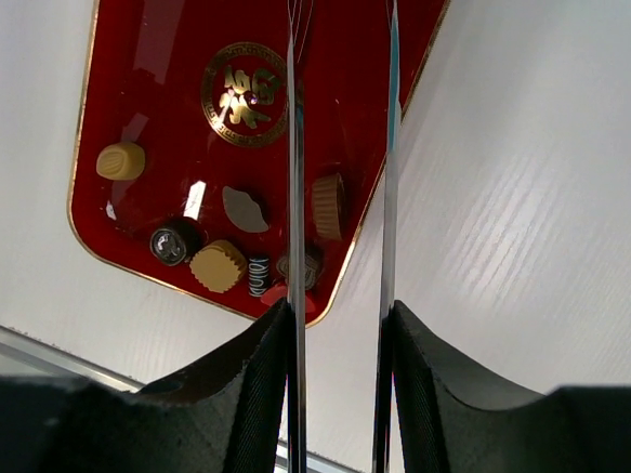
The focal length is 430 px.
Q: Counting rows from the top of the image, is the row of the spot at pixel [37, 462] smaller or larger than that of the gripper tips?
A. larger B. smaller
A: A.
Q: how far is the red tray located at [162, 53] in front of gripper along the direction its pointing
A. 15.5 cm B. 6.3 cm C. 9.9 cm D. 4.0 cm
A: A.
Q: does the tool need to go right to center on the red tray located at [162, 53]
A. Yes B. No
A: B.
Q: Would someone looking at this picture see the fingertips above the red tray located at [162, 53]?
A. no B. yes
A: A.
